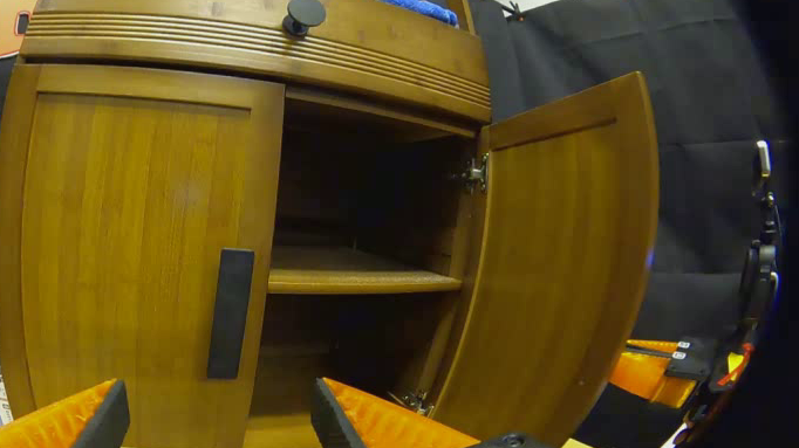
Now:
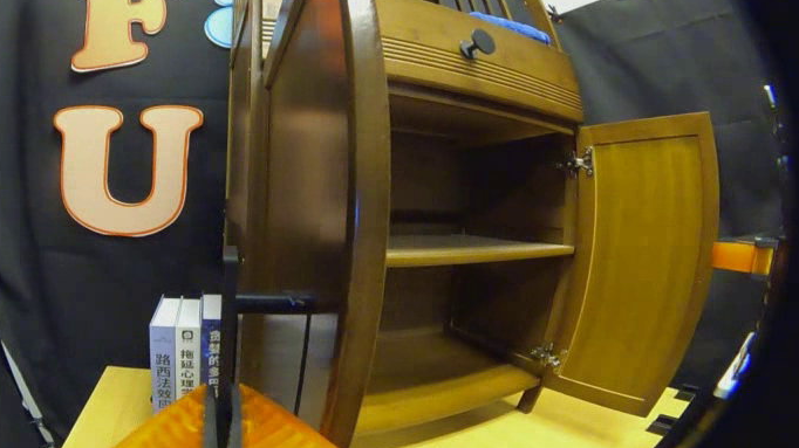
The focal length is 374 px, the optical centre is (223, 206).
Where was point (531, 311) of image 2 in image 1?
[407, 358]
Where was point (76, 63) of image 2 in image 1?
out of view
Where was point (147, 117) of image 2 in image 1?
hidden
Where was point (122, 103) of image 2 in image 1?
[0, 94]
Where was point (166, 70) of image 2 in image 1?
hidden
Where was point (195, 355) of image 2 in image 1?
out of view
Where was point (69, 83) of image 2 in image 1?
out of view
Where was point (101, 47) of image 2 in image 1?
out of view
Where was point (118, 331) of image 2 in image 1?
out of view
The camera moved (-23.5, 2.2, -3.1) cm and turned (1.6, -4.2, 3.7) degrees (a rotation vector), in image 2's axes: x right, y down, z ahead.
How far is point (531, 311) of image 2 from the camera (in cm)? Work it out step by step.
In image 1: (407, 358)
Lens distortion: too large to triangulate
Estimated depth ≈ 50.3 cm
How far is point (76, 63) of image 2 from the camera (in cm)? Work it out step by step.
In image 1: out of view, so can't triangulate
Estimated depth ≈ 73.6 cm
